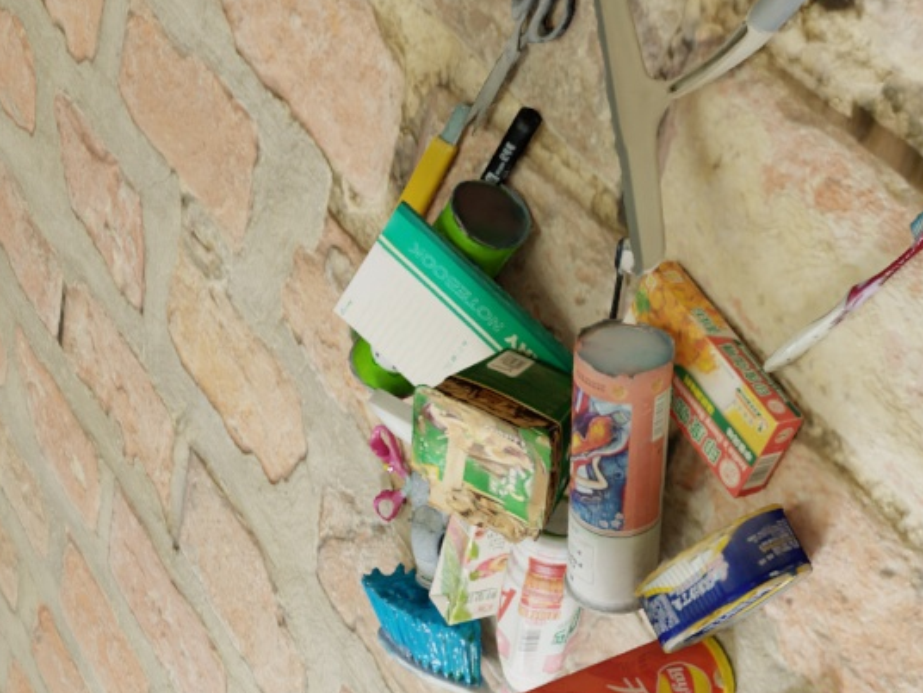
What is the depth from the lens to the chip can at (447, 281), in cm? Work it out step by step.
Edge pixels: (463, 180), (463, 373)
Real size parallel to the image plane: about 16.1 cm
Size in pixels = 373 - 180 = 193 px
Focal length: about 1580 px
Depth = focal length * real size / size in pixels = 1580 * 16.1 / 193 = 131.8 cm
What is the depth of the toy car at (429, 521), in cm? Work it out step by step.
Edge pixels: (415, 470), (425, 587)
Real size parallel to the image plane: about 10.4 cm
Size in pixels = sqrt((425 - 415)^2 + (587 - 470)^2) = 117 px
Depth = focal length * real size / size in pixels = 1580 * 10.4 / 117 = 140.4 cm
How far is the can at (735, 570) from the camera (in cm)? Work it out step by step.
Edge pixels: (647, 620), (796, 535)
Real size parallel to the image plane: about 11.6 cm
Size in pixels = sqrt((796 - 647)^2 + (620 - 535)^2) = 172 px
Depth = focal length * real size / size in pixels = 1580 * 11.6 / 172 = 106.6 cm
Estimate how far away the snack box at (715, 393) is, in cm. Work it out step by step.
Edge pixels: (638, 280), (775, 469)
Real size parallel to the image plane: about 16.0 cm
Size in pixels = sqrt((775 - 638)^2 + (469 - 280)^2) = 233 px
Depth = focal length * real size / size in pixels = 1580 * 16.0 / 233 = 108.5 cm
